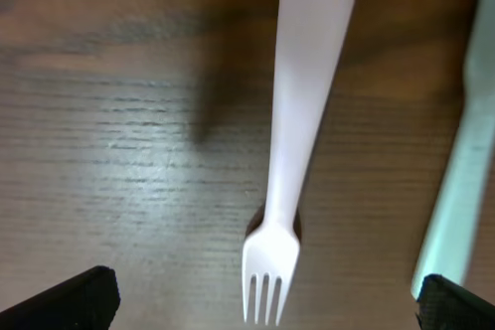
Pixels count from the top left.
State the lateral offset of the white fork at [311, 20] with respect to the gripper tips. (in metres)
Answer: 0.014 metres to the right
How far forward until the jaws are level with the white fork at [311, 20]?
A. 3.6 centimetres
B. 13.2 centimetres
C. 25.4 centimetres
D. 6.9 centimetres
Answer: A. 3.6 centimetres
